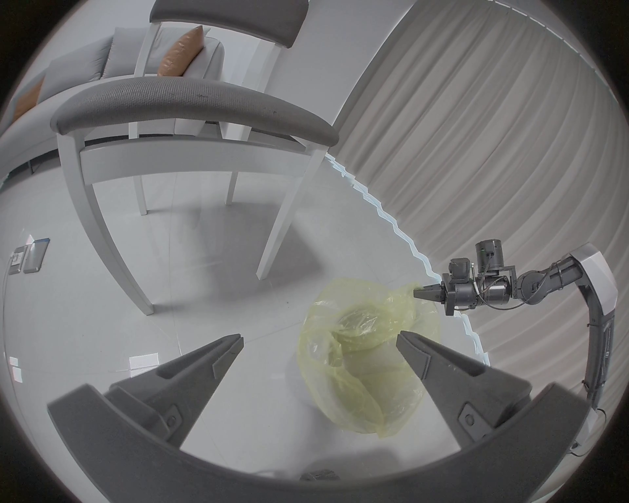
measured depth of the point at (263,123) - 6.0 in
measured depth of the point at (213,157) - 6.6 in
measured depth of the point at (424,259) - 48.2 in
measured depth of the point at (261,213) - 28.1 in
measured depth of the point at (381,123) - 50.5 in
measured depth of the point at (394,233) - 50.1 in
